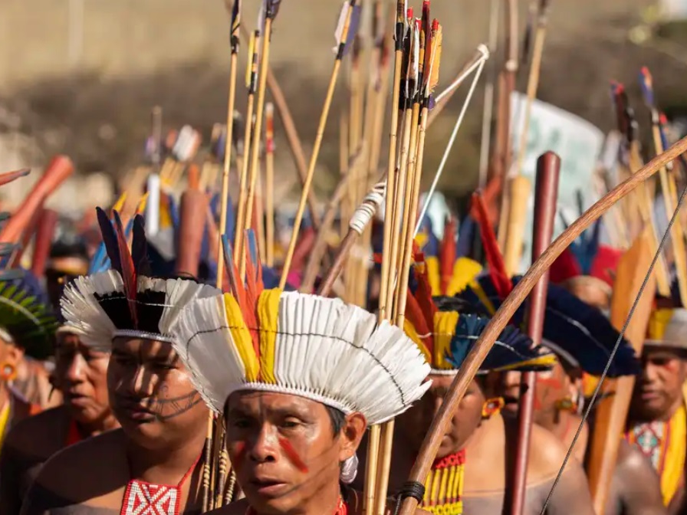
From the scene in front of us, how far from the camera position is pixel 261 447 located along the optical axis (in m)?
5.45

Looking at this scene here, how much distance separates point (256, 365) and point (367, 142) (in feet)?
17.5

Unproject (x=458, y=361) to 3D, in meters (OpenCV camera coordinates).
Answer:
(0.30, 0.27, 7.36)

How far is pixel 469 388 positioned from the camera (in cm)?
745

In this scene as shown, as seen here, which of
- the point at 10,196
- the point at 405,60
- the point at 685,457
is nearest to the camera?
the point at 405,60

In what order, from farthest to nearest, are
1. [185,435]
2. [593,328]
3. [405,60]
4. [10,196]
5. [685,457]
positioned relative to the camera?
[10,196], [685,457], [593,328], [185,435], [405,60]

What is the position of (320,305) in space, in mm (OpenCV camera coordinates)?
(-45, 92, 5422)

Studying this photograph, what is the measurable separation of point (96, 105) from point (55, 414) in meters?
37.1

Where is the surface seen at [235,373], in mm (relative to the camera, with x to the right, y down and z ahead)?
(-213, 229, 5601)

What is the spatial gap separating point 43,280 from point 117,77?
3210 centimetres

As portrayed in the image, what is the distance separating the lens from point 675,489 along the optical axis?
11.0 m

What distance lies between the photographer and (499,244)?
36.2 ft

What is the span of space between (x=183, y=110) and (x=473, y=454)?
115ft

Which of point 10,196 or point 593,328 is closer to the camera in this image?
point 593,328

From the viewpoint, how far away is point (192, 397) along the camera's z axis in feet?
23.3

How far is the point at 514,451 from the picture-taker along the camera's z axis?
308 inches

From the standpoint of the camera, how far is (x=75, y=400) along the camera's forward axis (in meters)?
9.28

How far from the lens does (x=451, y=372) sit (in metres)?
7.40

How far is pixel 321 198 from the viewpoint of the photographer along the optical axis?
4041cm

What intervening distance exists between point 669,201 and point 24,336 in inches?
94.5

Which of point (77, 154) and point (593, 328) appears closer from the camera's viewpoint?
point (593, 328)

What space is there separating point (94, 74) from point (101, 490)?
38.7 m

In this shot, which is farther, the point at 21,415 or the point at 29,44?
the point at 29,44
